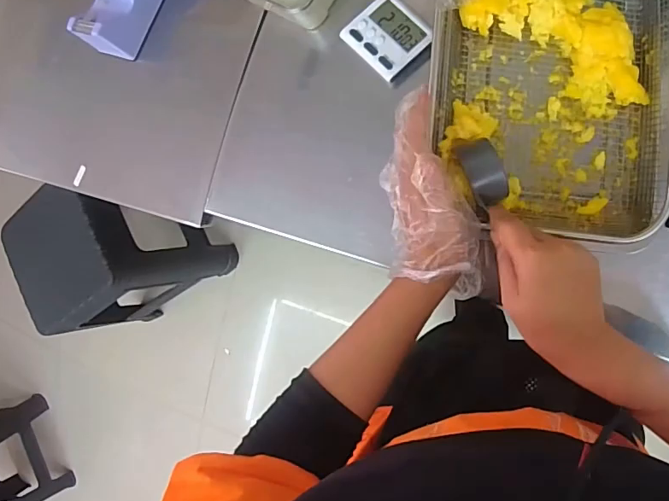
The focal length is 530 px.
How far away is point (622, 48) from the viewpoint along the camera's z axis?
15.54 inches

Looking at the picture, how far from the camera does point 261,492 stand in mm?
313

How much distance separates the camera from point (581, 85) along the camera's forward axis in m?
0.42

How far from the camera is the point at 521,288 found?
0.34 meters

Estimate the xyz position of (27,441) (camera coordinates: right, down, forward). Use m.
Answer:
(-1.104, 0.618, 1.536)

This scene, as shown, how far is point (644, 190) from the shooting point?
1.324ft

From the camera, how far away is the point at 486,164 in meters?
0.41

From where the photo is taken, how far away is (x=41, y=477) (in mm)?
1561

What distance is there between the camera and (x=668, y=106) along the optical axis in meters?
0.37

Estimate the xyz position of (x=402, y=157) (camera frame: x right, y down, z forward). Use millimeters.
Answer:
(50, -71, 395)

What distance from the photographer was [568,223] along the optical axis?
43.4cm

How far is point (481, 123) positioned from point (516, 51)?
85 millimetres

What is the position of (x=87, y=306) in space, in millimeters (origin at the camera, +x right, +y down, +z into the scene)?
(-528, 103, 1031)

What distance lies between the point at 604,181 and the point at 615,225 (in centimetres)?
4.3
